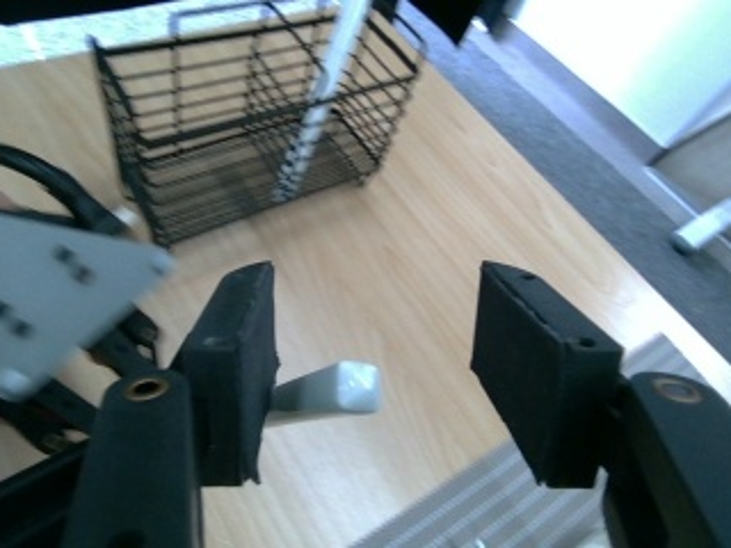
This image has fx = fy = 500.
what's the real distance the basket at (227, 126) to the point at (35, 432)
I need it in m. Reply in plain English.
I'd say 0.188 m.

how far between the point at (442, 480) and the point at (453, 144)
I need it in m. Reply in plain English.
roughly 0.332 m

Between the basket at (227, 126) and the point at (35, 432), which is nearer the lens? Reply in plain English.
The point at (35, 432) is closest.

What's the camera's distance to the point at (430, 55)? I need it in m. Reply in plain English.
Approximately 1.722 m.

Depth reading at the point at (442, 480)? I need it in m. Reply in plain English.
0.333 m.

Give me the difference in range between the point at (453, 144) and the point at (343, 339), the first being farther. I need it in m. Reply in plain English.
Close to 0.150 m.

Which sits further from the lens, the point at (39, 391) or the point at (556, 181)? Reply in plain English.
The point at (556, 181) is more distant.

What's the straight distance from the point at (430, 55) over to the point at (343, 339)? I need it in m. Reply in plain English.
That's roughly 1.588 m.

